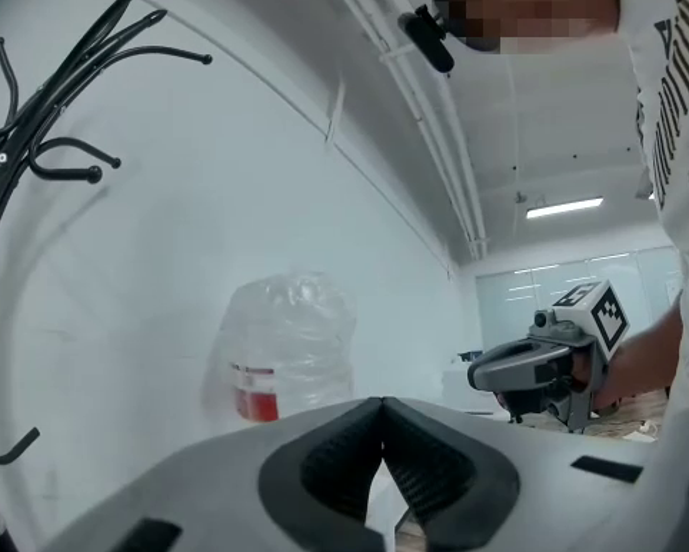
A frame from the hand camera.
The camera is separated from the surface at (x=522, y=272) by 312.4 centimetres.
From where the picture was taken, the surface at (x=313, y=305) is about 38.6 centimetres away.
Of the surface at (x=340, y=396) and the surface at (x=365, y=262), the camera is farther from the surface at (x=365, y=262).
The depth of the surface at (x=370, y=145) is 142.6 centimetres.
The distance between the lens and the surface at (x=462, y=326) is 315.9 centimetres.
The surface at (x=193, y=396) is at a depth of 40.5 centimetres.
